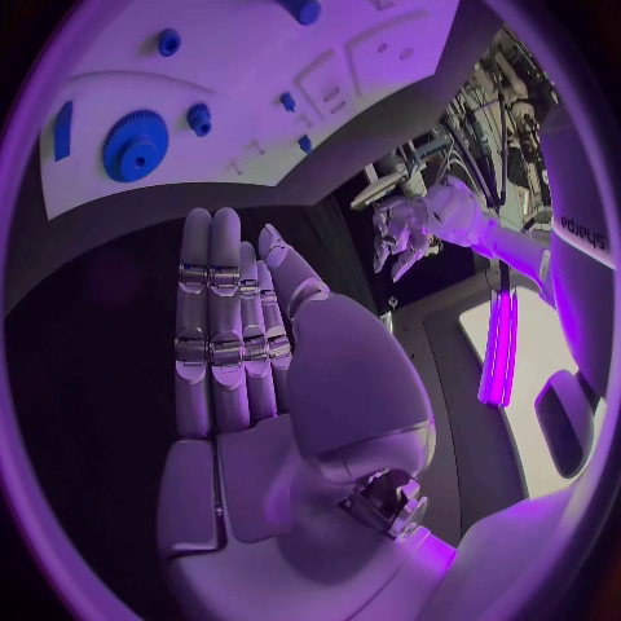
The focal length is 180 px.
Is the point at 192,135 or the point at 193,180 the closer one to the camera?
the point at 192,135

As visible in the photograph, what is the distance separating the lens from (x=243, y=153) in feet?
0.654

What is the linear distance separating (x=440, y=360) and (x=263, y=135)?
222.9 centimetres

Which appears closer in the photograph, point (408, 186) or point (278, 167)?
point (278, 167)

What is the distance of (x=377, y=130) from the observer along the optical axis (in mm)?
325

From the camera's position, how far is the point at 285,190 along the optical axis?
434mm

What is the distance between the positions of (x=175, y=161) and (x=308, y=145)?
0.670 feet

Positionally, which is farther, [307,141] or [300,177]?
[300,177]

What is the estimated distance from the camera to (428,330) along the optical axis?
81.09 inches

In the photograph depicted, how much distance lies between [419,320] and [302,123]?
2.798 metres

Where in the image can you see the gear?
[135, 144]

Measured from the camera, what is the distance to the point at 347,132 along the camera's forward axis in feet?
0.955

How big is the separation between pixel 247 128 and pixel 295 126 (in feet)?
0.267

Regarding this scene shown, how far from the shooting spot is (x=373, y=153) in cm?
47.9

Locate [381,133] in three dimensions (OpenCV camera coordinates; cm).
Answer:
(20.2, -38.1, 35.3)

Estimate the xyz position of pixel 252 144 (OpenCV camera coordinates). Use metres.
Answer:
(-0.074, -0.184, 0.193)

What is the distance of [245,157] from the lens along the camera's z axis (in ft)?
0.684

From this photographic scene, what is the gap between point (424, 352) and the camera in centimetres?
185.1
